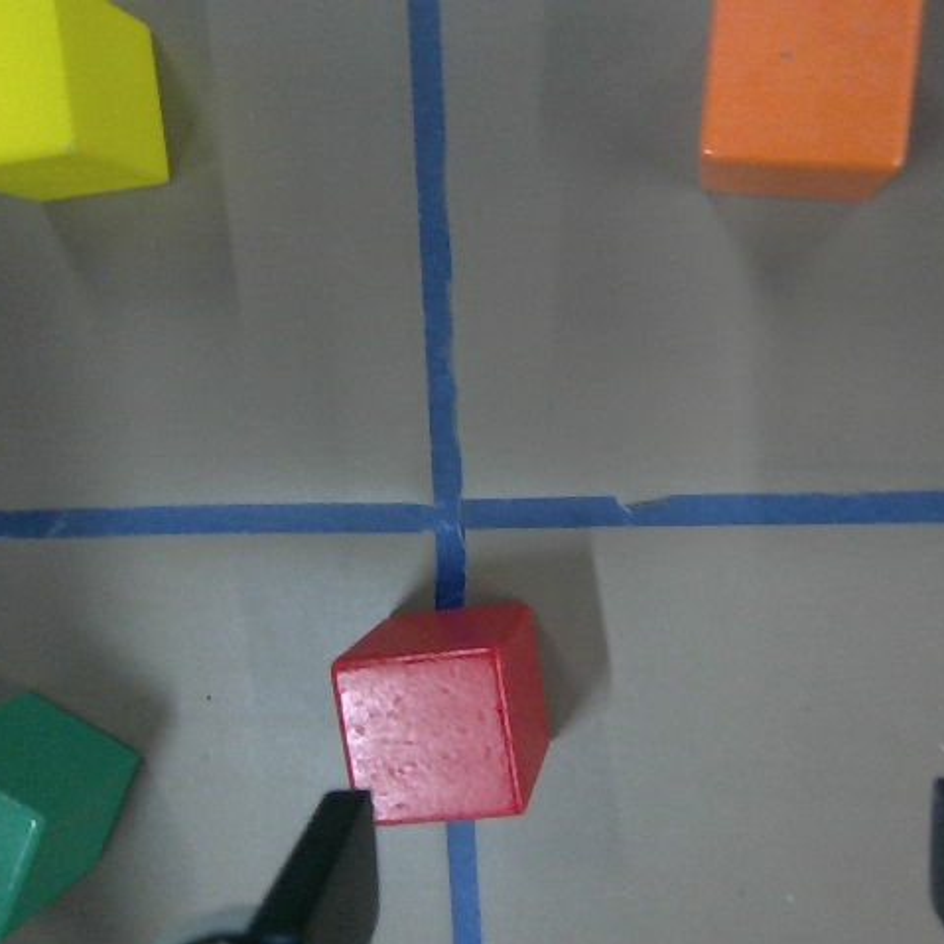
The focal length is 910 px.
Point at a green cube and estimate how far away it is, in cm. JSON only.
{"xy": [38, 779], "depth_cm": 28.4}
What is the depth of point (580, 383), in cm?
28.4
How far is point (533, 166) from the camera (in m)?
0.28
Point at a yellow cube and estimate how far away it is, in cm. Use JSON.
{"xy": [52, 89], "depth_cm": 24.5}
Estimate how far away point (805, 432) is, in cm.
27.8
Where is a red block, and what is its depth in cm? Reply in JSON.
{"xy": [438, 690], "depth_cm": 25.1}
